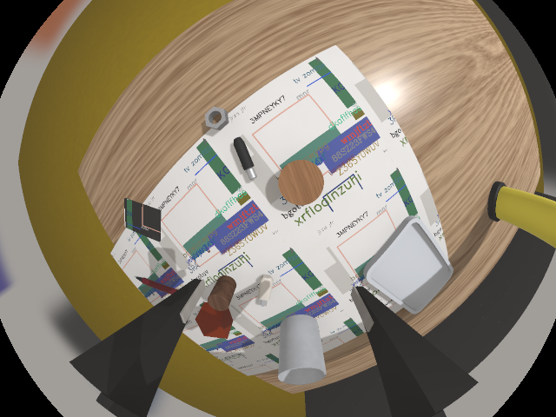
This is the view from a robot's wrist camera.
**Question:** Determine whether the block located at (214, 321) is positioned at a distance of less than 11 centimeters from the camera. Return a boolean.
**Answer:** False

